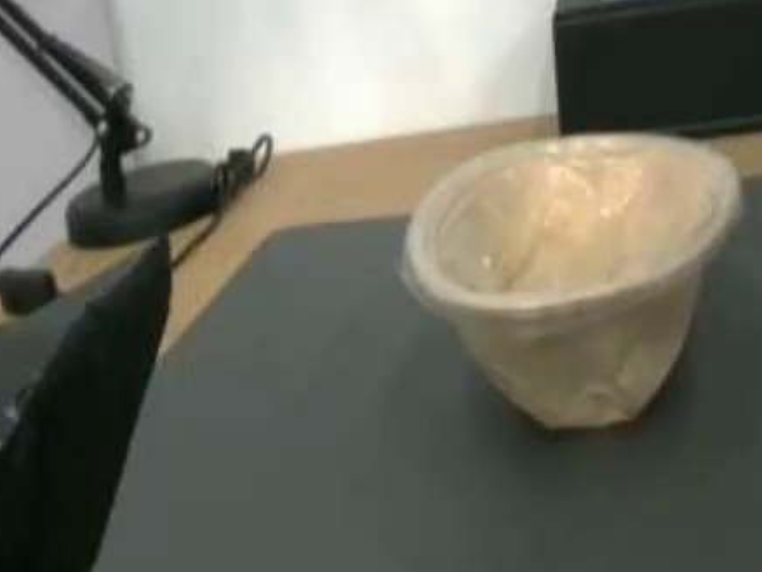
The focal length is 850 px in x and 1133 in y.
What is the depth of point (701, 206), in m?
0.400
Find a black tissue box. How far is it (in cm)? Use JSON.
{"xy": [700, 59], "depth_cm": 69.5}
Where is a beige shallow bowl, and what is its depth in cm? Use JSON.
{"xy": [561, 251], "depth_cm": 46.0}
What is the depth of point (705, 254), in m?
0.335
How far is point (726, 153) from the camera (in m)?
0.666
